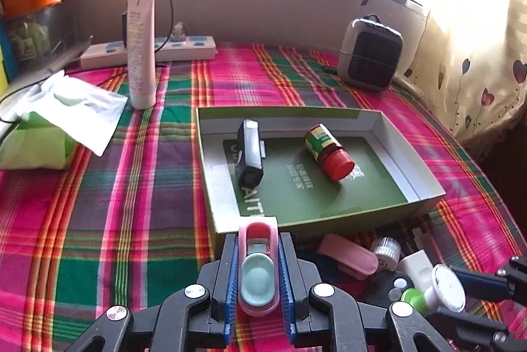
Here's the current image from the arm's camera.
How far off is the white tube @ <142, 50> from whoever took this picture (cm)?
That's 24.0cm.

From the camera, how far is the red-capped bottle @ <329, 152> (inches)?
The camera is 9.7in from the red-capped bottle @ <329, 152>.

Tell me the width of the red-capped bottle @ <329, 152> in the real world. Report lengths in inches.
Looks like 1.2in.

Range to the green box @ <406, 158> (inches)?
Its depth is about 10.8in.

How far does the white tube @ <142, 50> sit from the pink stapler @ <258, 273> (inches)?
Looks like 10.1in.

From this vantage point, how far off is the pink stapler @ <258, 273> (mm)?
I'd say 105mm.

